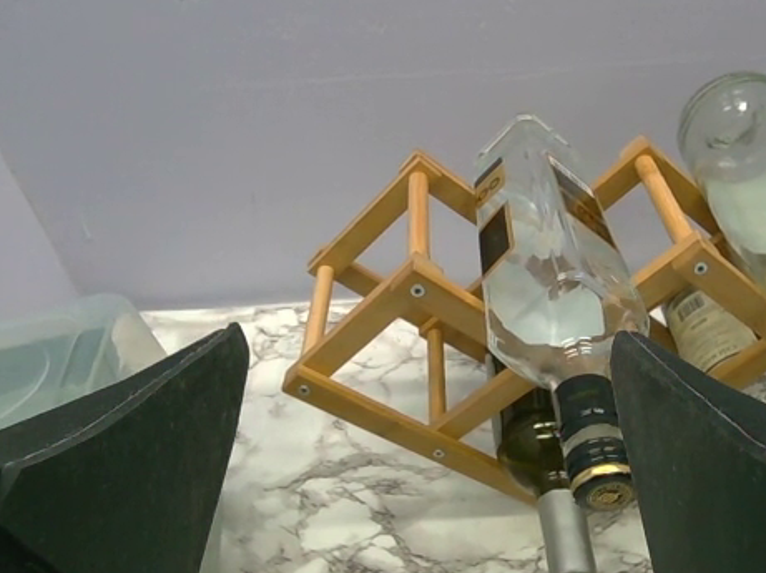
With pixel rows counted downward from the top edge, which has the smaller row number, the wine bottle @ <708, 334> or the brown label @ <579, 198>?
the brown label
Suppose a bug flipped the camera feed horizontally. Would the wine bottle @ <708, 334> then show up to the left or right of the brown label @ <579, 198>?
left
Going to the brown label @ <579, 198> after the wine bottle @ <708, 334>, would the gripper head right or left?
left
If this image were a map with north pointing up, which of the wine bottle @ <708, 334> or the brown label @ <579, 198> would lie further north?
the brown label
